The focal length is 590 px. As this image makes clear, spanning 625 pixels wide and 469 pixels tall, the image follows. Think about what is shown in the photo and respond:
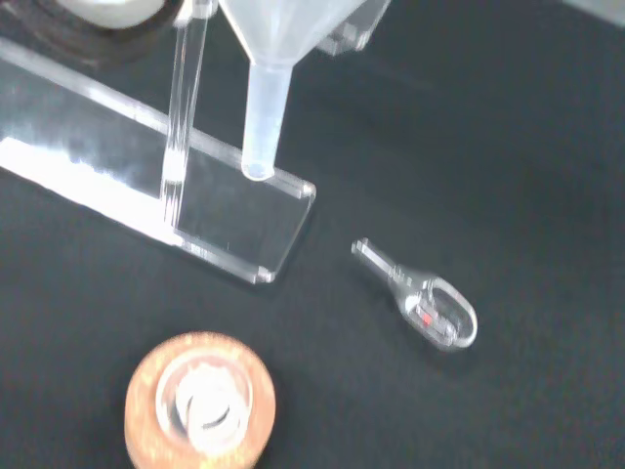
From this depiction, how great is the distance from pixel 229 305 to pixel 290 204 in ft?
0.337

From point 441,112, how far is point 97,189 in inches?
13.19

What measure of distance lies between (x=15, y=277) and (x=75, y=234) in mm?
45

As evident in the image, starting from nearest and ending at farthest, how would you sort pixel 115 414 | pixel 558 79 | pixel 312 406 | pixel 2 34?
pixel 115 414
pixel 312 406
pixel 2 34
pixel 558 79

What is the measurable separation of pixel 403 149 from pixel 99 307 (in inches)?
11.70

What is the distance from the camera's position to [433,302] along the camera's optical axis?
42.2 centimetres

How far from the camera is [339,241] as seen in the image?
450 millimetres

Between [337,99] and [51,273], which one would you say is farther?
[337,99]

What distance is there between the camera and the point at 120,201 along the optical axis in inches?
16.35

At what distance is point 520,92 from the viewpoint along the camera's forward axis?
648 mm

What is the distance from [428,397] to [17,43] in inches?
16.41

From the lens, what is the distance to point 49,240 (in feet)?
1.258

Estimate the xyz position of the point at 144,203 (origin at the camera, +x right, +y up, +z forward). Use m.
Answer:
(-0.120, 0.022, 0.419)

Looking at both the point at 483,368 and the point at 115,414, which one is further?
the point at 483,368

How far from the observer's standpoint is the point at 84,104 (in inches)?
18.12

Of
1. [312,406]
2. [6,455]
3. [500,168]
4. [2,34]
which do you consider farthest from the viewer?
[500,168]

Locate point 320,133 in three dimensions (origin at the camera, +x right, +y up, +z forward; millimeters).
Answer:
(5, 89, 518)

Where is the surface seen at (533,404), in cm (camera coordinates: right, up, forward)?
(15.0, -11.6, 41.2)

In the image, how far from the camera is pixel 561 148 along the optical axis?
0.606m

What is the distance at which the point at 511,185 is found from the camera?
54.9 centimetres

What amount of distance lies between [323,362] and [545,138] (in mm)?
366

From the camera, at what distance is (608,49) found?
770mm

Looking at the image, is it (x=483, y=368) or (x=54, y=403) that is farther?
(x=483, y=368)
